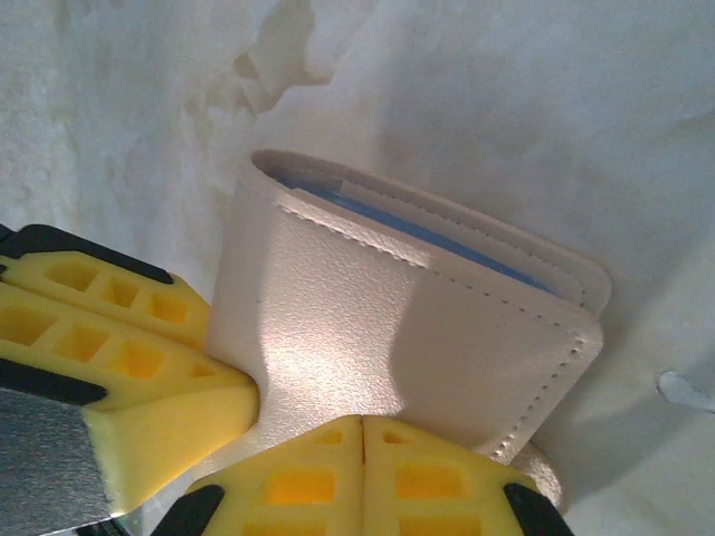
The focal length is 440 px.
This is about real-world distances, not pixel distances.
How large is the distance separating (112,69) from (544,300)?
0.227 metres

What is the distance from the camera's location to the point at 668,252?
2.87 inches

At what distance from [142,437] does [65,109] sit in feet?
0.848

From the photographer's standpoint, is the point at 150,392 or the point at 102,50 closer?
the point at 150,392

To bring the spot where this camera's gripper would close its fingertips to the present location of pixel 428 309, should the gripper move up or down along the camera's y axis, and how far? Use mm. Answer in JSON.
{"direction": "up", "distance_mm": 29}

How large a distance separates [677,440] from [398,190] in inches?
2.75

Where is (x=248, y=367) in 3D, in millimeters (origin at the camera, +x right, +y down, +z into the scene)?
(-26, 22, 103)

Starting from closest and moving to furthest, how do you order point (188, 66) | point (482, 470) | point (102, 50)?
point (482, 470) → point (188, 66) → point (102, 50)

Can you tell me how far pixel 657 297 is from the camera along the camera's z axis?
2.96 inches

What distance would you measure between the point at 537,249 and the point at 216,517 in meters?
0.070

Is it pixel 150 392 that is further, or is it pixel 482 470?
pixel 150 392

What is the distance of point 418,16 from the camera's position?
0.315 feet

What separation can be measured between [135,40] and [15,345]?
15.7 centimetres

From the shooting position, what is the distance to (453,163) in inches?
3.82

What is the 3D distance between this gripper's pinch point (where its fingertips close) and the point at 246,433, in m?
0.035

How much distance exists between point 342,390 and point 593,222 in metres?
0.059

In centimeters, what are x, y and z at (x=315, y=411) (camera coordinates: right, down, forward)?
(-0.9, 3.1, 9.8)

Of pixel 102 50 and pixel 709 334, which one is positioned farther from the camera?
pixel 102 50

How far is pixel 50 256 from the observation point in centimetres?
10.9

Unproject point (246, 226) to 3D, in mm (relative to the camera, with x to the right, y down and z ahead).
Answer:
(-23, -9, 89)

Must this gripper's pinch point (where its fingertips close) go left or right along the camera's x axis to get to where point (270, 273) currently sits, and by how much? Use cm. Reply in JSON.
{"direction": "left", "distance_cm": 1.8}

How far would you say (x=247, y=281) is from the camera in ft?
0.308

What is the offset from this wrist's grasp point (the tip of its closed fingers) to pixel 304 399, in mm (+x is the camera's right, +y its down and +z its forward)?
(-13, -7, 5)

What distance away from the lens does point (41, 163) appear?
1.055 feet

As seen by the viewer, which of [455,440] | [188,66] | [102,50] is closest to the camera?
[455,440]

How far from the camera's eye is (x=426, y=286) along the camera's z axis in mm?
77

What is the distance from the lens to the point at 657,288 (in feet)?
0.246
